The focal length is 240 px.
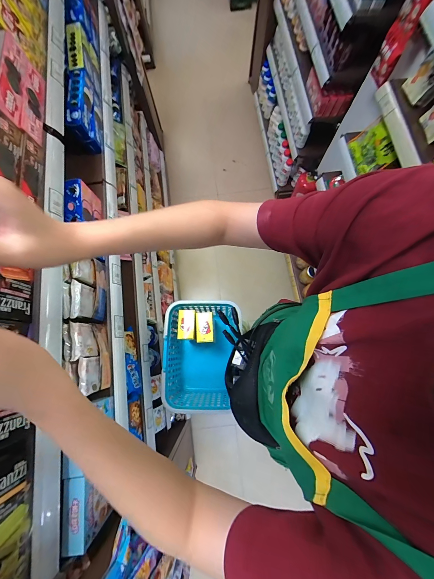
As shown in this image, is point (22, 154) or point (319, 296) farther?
point (22, 154)

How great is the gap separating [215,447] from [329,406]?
4.404ft

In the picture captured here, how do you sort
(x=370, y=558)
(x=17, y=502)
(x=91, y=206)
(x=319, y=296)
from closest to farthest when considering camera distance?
(x=370, y=558)
(x=319, y=296)
(x=17, y=502)
(x=91, y=206)

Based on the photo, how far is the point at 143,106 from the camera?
1.363m

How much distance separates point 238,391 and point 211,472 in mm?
1117

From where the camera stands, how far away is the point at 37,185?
515mm

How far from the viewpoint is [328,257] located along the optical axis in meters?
0.282

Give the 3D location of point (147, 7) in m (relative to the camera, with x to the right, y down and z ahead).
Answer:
(-0.541, -2.193, 1.839)

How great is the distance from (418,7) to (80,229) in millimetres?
1077

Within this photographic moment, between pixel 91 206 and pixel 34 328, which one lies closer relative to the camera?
pixel 34 328

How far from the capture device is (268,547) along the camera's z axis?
21.0 cm

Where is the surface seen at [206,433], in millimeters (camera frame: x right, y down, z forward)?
(-61, 841, 1379)

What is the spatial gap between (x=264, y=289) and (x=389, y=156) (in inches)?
36.81

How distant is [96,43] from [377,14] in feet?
3.348

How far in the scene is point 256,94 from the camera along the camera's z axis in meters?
1.788

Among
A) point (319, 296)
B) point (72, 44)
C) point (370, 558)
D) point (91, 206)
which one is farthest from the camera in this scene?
point (72, 44)

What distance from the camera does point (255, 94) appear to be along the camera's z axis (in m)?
1.780

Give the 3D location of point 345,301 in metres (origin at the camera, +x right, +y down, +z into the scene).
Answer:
(0.147, 0.014, 0.271)

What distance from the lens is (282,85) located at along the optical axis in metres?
1.459

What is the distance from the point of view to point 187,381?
1.021 metres

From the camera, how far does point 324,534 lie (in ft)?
0.697

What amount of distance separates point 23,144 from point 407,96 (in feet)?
3.381

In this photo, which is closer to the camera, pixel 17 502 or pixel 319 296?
pixel 319 296
